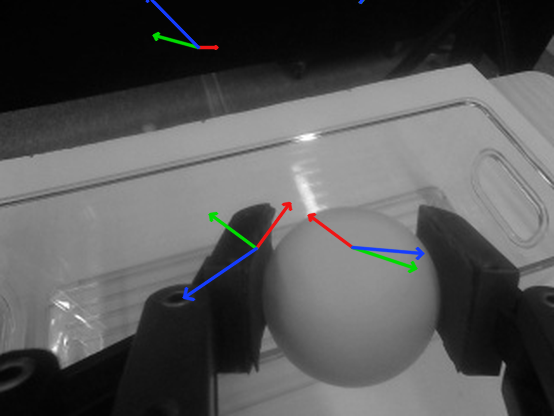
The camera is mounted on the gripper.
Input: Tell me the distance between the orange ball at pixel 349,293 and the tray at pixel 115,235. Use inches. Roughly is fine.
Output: 7 inches.
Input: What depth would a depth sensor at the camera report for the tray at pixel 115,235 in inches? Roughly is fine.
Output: 9 inches.
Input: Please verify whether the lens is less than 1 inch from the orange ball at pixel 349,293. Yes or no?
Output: No.
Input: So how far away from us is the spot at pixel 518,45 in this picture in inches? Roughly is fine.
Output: 43 inches.
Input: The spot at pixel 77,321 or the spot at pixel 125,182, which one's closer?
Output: The spot at pixel 125,182.
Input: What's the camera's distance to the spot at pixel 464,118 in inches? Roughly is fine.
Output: 8 inches.
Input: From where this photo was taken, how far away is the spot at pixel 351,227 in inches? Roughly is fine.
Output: 3 inches.
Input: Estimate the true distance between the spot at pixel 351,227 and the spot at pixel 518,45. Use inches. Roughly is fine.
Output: 54 inches.
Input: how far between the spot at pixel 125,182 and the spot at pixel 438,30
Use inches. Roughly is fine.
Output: 52 inches.
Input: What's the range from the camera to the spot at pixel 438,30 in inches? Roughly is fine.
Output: 47 inches.
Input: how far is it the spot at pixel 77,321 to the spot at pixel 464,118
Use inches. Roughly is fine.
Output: 9 inches.
